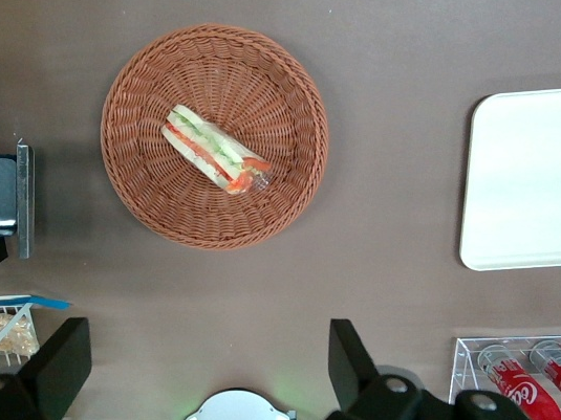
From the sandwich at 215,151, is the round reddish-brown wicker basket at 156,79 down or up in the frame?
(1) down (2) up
2
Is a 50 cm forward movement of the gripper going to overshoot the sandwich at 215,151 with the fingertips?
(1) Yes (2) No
1
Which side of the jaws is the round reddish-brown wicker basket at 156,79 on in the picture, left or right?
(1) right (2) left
2
